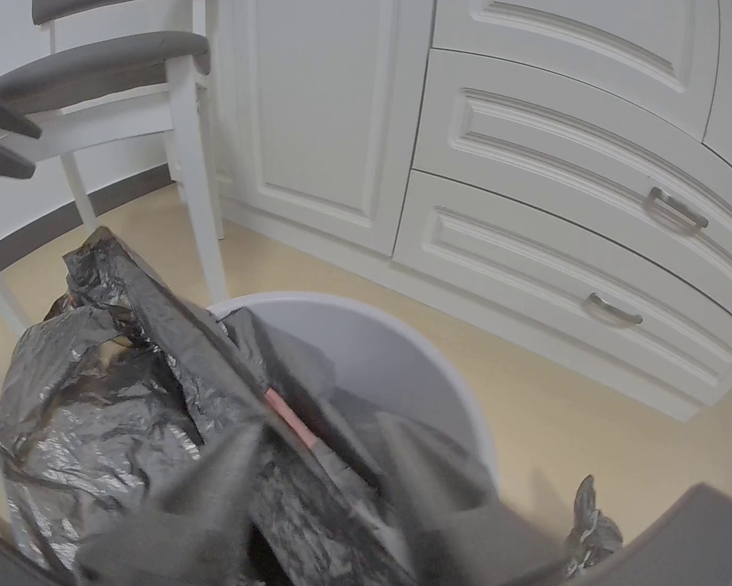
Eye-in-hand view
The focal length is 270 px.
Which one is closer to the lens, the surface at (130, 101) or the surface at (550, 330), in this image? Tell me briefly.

That's the surface at (130, 101).

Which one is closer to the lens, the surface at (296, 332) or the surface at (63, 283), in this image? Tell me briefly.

That's the surface at (296, 332).

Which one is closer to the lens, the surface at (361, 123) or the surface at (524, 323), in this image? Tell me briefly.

That's the surface at (361, 123).

